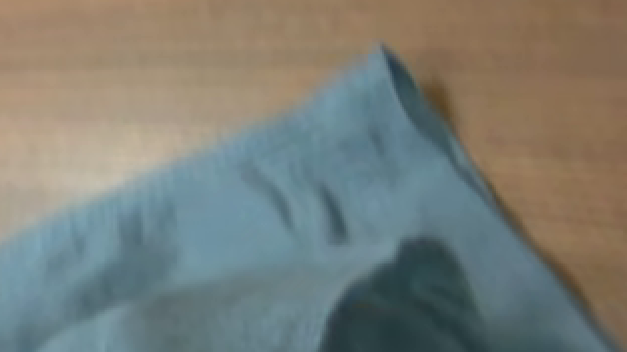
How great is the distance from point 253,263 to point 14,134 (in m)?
0.21

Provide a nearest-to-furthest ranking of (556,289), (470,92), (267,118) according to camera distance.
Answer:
(556,289)
(470,92)
(267,118)

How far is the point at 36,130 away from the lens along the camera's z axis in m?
0.40

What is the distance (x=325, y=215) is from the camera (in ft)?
0.99

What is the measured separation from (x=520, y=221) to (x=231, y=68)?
176 millimetres

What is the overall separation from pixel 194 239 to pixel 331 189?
0.07 m

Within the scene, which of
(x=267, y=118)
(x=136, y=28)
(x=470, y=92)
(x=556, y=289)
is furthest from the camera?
(x=136, y=28)

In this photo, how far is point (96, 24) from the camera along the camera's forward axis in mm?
422

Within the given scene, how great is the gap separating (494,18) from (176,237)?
0.19 meters

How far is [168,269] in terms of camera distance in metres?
0.32

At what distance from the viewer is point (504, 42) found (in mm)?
311

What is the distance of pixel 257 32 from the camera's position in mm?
368

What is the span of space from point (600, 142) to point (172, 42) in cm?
24.1

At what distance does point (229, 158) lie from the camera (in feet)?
1.10

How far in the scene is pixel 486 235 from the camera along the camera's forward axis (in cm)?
27.3

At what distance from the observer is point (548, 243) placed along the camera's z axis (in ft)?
0.87

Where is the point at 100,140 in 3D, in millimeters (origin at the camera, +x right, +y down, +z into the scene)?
(-128, -21, 375)

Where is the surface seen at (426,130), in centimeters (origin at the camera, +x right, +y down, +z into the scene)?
(5.1, -2.1, 30.3)

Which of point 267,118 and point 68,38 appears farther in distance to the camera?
point 68,38

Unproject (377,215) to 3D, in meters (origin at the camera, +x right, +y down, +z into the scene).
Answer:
(0.027, 0.018, 0.296)

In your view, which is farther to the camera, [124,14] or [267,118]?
[124,14]

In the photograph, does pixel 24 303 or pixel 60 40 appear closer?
pixel 24 303
